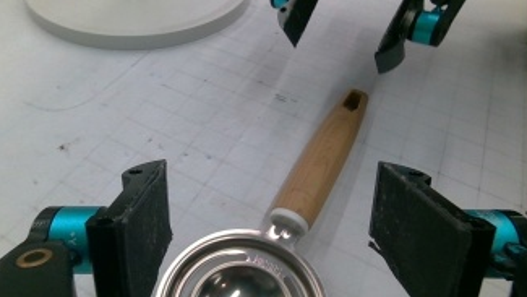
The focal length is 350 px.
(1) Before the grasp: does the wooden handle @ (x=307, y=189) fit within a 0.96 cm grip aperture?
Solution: no
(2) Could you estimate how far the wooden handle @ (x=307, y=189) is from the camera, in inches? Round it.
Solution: ~7 in
